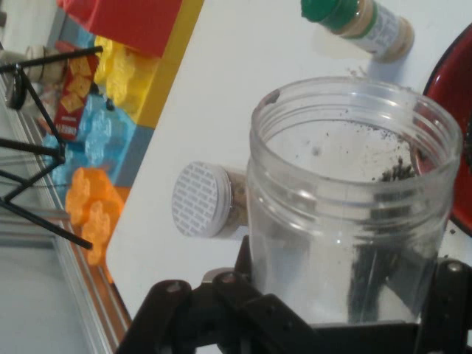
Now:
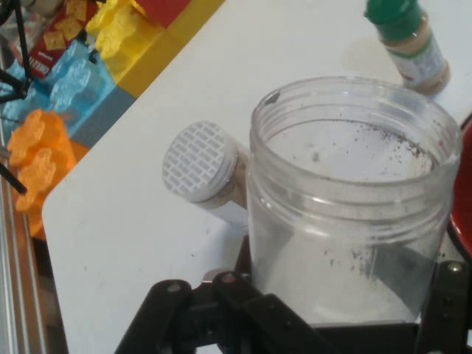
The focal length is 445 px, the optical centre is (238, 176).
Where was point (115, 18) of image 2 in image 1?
[115, 63]
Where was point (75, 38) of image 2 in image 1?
[89, 93]
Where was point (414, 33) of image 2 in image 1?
[356, 13]
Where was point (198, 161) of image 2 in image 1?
[198, 202]
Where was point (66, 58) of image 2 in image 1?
[87, 114]
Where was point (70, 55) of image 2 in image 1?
[89, 110]
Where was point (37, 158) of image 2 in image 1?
[92, 213]
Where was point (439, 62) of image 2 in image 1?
[395, 26]
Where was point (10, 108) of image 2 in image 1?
[57, 173]
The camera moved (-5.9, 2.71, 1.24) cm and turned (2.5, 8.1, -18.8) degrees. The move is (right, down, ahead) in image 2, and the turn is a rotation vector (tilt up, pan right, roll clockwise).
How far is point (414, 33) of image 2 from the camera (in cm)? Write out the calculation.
Match in image 1: (356, 13)
Lens distortion: small
Corrected for the turn = (356, 13) rotated by (-2.5, -8.1, 18.8) degrees = (331, 74)
Shift in x = 331 - 414 = -83 px
Pixels from centre = 331 - 238 = 93 px
Depth = (focal length × move right - pixels from centre × move ahead) / shift = (445 × (-5.9) - 93 × 1.24) / (-83) = (-2625.5 - 115.32) / (-83) = -2740.82 / (-83) = 33.0 cm
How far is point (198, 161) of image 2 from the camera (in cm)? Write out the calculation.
Match in image 1: (198, 202)
Lens distortion: small
Corrected for the turn = (198, 202) rotated by (-2.5, -8.1, 18.8) degrees = (125, 197)
Shift in x = 125 - 198 = -73 px
Pixels from centre = 125 - 238 = -113 px
Depth = (focal length × move right - pixels from centre × move ahead) / shift = (445 × (-5.9) - (-113) × 1.24) / (-73) = (-2625.5 - (-140.12)) / (-73) = -2485.38 / (-73) = 34.0 cm
